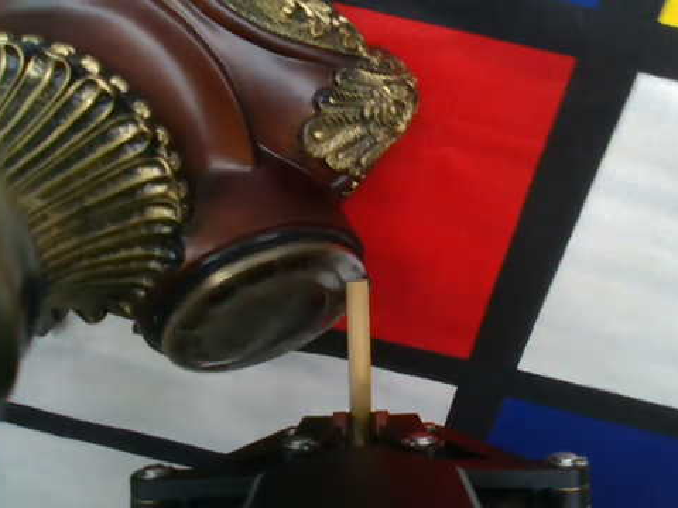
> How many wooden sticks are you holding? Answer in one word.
One
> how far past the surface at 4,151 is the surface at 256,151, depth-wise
6cm
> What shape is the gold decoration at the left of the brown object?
Like a ribbed fan or shell
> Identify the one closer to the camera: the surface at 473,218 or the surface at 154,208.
the surface at 154,208
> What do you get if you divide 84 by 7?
Dividing 84 by 7 gives 12.
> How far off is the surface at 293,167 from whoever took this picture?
25cm
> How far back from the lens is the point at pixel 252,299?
23cm
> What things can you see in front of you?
I can see an ornate brown object with gold decoration, a thin wooden stick held in my gripper, and a cloth with coloured blocks and black lines.
